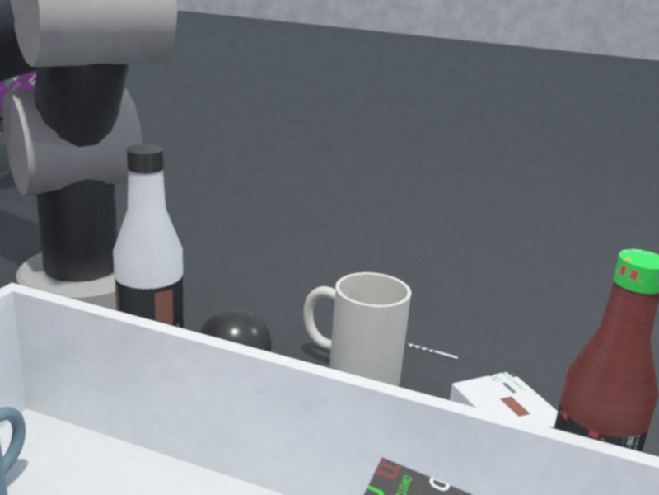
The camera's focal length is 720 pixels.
quick q: the mug @ (365, 326) under 90 cm from the cam? True or false?
True

quick q: the bottle @ (148, 245) under 100 cm from the cam? True or false?
True

quick q: the surface at (29, 198) under 88 cm from the cam? True or false?
False

quick q: the surface at (33, 77) under 200 cm from the cam? True or false?
True

quick q: the surface at (462, 98) under 130 cm from the cam? True or false?
False

